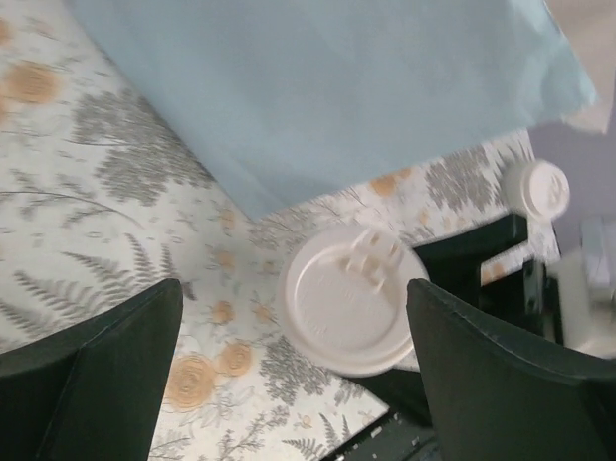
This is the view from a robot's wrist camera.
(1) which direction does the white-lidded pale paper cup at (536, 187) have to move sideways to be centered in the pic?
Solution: left
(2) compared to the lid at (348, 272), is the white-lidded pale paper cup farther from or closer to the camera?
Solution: farther
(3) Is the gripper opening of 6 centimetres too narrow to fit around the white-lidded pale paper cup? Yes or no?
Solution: Yes
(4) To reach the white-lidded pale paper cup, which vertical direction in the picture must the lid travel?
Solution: up
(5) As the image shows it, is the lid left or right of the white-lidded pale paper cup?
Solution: left
